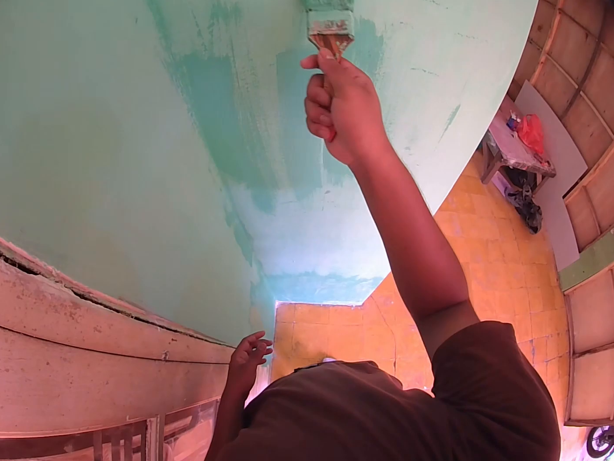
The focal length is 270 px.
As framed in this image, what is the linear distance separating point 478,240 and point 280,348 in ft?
5.347

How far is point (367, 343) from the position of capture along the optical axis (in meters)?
1.433

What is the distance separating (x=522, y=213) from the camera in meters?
1.757

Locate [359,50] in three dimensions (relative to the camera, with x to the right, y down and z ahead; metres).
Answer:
(0.077, -0.239, 0.296)

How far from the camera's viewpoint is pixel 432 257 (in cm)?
27.7

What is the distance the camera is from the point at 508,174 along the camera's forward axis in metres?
2.242

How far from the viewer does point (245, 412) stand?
1.378ft

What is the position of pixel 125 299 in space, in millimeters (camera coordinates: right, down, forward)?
(-193, 72, 233)

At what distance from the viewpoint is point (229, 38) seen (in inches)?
10.85

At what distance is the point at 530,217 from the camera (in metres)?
1.724

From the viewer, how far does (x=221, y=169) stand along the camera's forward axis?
1.699 feet

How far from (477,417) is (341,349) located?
1376mm

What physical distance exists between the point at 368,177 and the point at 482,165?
2.332 m

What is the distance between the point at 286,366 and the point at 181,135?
4.347 feet

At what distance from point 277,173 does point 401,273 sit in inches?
12.90

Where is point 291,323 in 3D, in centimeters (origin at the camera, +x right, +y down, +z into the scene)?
(-8.1, 52.9, 146.9)

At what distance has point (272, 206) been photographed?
644 millimetres
